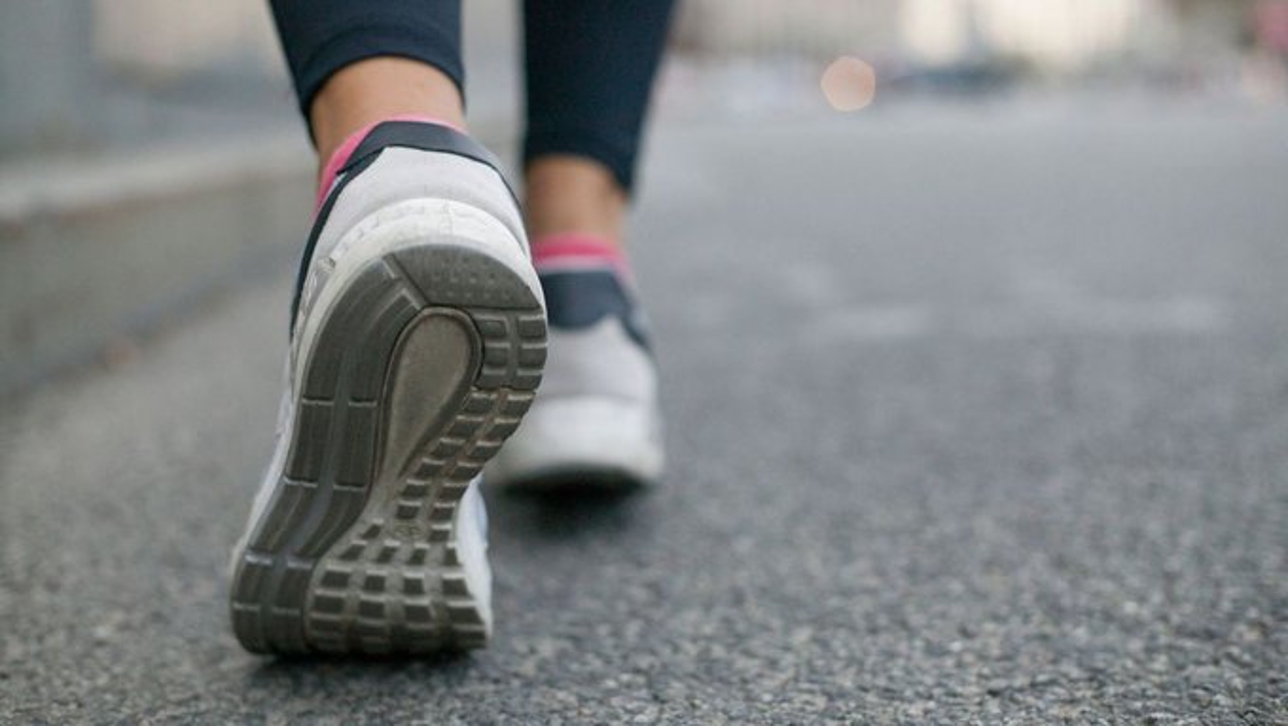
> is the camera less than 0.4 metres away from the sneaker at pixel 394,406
Nope.
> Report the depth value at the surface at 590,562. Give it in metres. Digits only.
1.011
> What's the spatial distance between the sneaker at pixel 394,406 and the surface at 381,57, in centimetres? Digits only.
13.7
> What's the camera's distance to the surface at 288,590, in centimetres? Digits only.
83.4
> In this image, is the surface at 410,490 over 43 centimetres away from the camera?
Yep.
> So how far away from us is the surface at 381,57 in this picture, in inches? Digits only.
33.5
